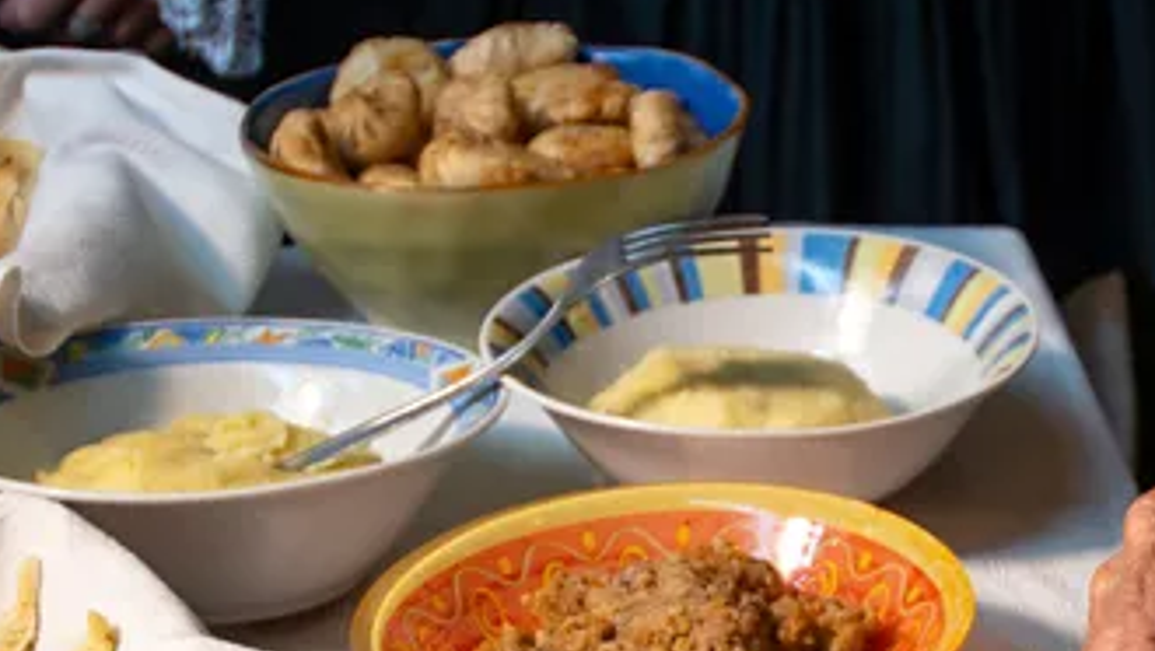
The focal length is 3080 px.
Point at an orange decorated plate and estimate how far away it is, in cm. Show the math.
Location: (624, 533)
Edge pixels: (351, 624), (960, 561)
Size in the image = sqrt((960 - 351)**2 + (624 - 561)**2) = 612 px
Actual size ~ 21.6 cm
Distance = focal length * actual size / size in the image = 3080 * 21.6 / 612 = 108.7 cm
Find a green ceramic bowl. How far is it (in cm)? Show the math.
Location: (488, 222)
Edge pixels: (302, 246), (736, 152)
Size in the image = sqrt((736 - 302)**2 + (246 - 152)**2) = 444 px
Actual size ~ 18.5 cm
Distance = focal length * actual size / size in the image = 3080 * 18.5 / 444 = 128.3 cm
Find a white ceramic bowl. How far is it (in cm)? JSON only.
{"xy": [211, 379], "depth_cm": 120.7}
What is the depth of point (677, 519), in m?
1.12
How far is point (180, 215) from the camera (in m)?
1.29
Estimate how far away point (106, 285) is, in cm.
120.0
